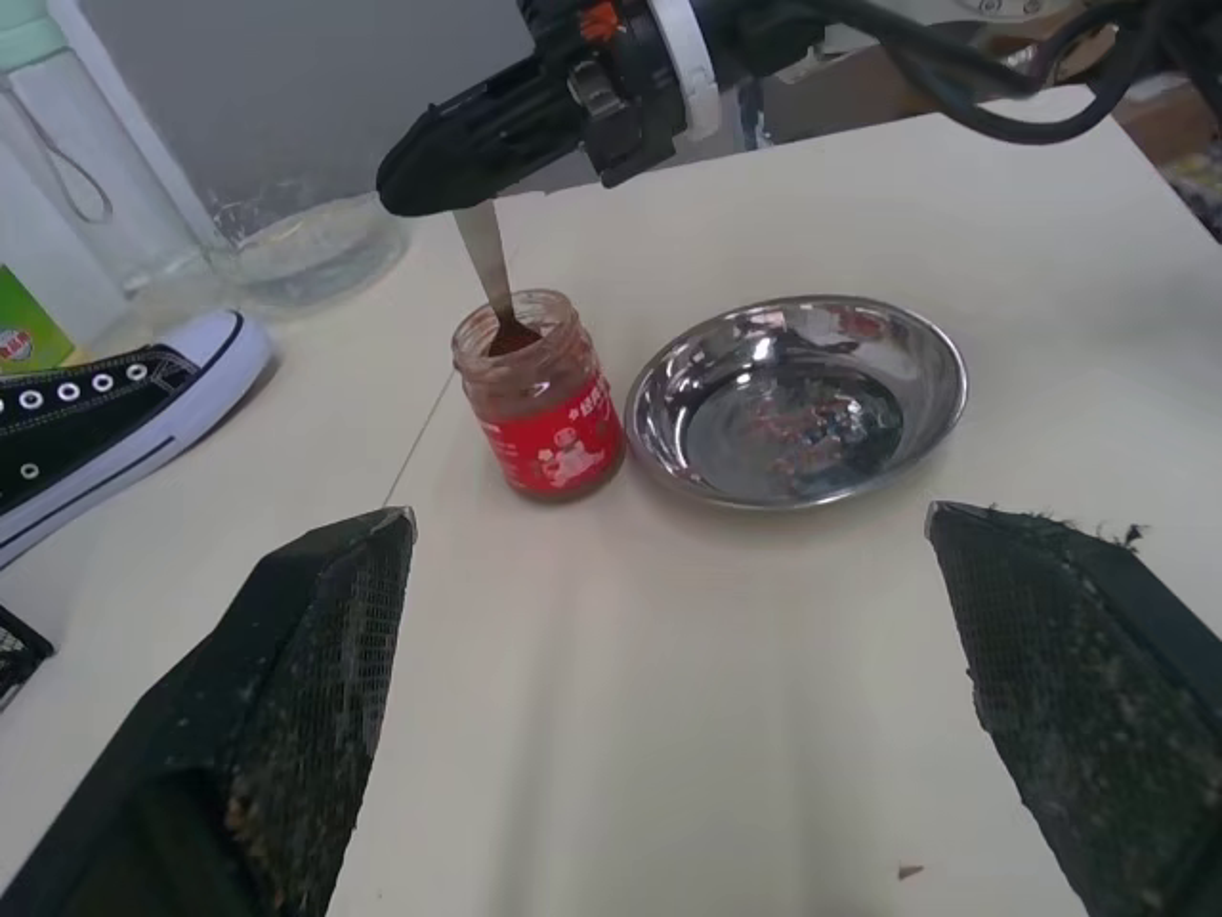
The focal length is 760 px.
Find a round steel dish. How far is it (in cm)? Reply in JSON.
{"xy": [795, 402], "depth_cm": 33.5}
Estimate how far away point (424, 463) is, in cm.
39.6
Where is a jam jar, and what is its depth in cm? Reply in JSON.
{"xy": [541, 400], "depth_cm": 29.8}
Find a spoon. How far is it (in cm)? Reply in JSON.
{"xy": [478, 224], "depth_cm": 27.9}
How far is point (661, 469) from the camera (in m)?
0.30
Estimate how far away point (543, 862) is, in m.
0.23
